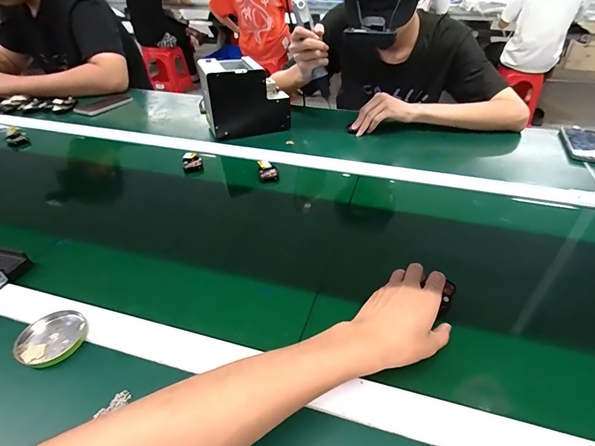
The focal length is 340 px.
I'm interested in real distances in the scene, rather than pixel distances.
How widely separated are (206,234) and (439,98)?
736 mm

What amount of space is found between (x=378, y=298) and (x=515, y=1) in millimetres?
2638

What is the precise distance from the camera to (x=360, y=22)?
0.716m

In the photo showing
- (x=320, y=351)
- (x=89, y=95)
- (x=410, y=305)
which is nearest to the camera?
(x=320, y=351)

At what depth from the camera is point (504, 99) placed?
0.779 m

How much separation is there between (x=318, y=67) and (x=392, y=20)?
0.175 m

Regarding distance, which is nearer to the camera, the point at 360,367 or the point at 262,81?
the point at 360,367

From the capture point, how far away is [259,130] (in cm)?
81.3

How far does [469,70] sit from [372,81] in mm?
259

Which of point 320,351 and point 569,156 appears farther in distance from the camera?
point 569,156

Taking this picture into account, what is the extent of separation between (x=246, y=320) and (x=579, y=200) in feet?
1.933

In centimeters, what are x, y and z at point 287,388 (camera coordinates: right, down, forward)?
(-0.7, 12.6, 26.3)

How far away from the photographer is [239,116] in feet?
2.573

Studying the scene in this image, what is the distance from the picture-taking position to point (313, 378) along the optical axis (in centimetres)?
27.4

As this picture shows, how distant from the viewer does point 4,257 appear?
0.489 m

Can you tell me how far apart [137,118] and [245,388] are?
3.183ft

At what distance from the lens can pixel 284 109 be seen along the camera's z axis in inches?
31.63

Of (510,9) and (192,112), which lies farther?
(510,9)

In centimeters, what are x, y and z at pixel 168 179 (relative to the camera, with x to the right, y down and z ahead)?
(-27.0, -9.2, 74.4)

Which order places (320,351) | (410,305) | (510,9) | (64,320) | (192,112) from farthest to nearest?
(510,9) → (192,112) → (64,320) → (410,305) → (320,351)

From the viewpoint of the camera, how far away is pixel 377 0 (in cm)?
68.0

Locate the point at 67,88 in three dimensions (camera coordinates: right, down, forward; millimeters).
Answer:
(-621, -366, 972)

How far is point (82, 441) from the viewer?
0.206 metres
